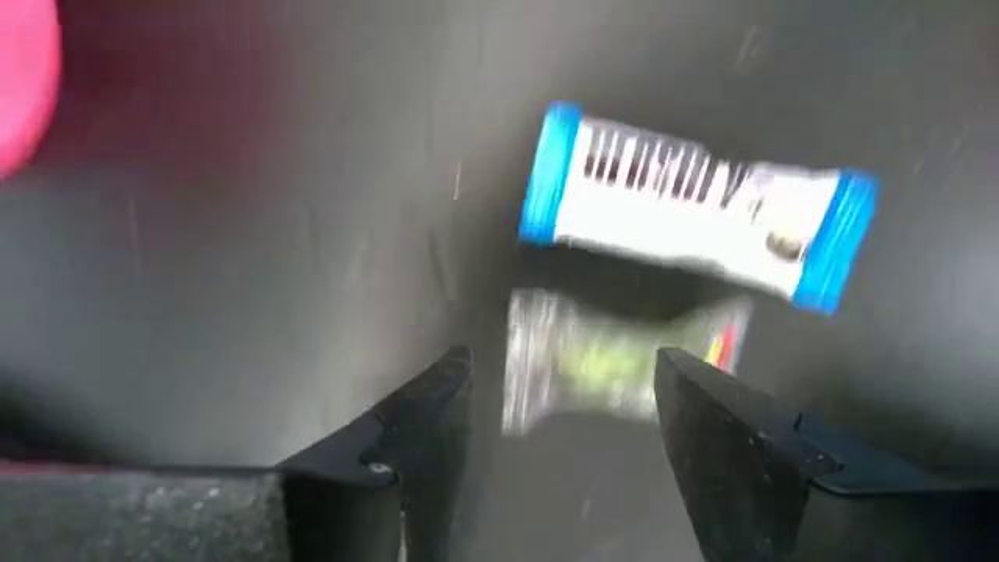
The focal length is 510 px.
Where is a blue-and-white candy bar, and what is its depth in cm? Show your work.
Location: (693, 203)
Edge pixels: (533, 167), (859, 246)
Apparent size = sqrt((859 - 533)^2 + (246 - 167)^2) = 335 px
Real size ≈ 9.4 cm
Depth = focal length * real size / apparent size = 510 * 9.4 / 335 = 14.3 cm
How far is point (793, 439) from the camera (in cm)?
6.4
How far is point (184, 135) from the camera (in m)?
0.16
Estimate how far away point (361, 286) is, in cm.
16.3
